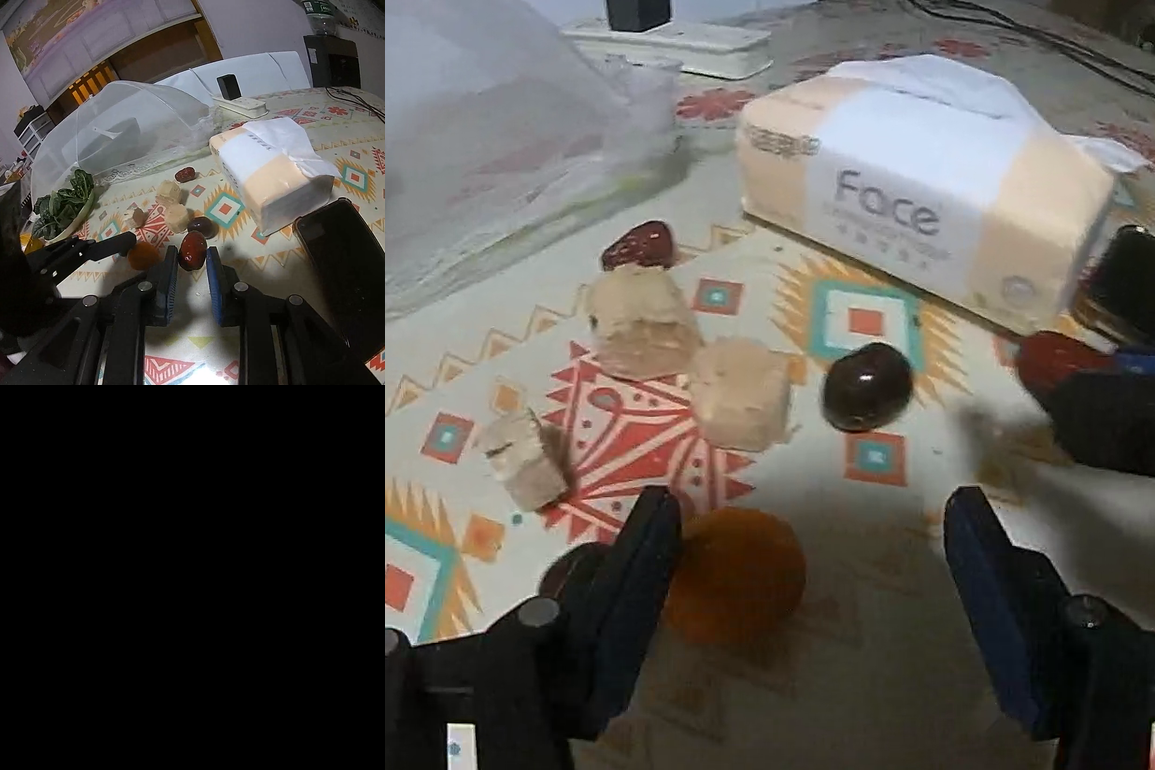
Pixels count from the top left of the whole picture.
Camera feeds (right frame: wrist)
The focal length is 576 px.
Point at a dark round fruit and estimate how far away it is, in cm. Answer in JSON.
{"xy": [866, 386], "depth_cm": 16.2}
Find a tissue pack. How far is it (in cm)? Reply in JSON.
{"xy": [927, 191], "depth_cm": 18.0}
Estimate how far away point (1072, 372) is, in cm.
10.9
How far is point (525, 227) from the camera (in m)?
0.228
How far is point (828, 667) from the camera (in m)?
0.126
